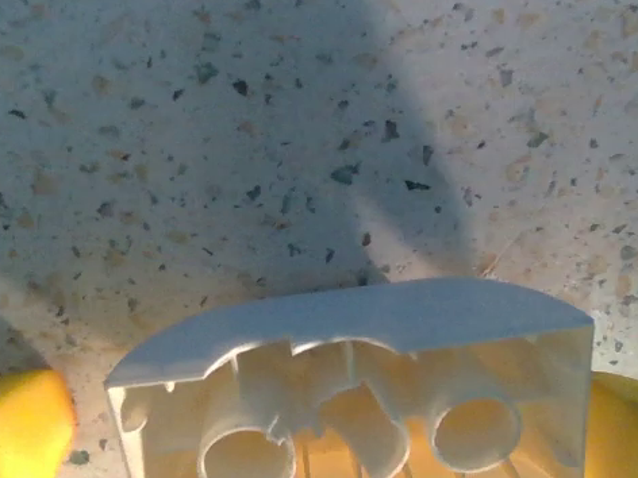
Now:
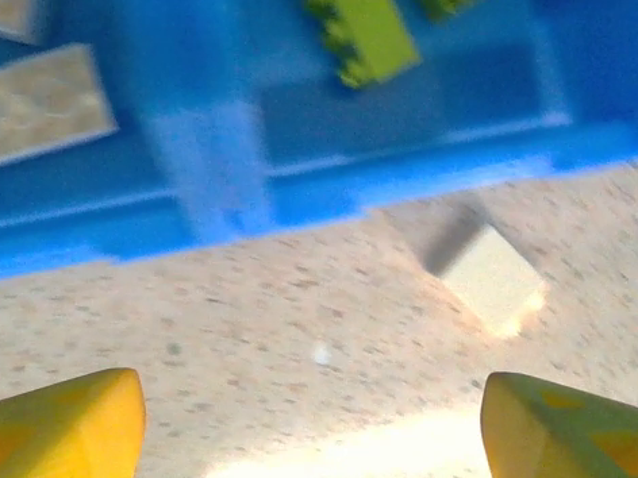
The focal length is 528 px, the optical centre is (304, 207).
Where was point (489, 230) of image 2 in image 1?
out of view
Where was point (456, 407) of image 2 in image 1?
out of view
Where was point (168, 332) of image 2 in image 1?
out of view
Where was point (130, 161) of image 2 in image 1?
out of view
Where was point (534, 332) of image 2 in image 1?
out of view
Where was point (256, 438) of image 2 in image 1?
out of view
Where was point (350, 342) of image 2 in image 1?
out of view
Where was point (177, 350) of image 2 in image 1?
out of view
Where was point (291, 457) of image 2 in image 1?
out of view
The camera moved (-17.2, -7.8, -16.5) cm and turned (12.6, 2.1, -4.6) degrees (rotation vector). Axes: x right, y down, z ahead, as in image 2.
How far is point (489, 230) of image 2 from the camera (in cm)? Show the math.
Same point in image 1: out of view, so can't triangulate
Depth ~ 21.9 cm
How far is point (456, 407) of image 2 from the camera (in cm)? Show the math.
Same point in image 1: out of view, so can't triangulate
Depth ~ 23.8 cm
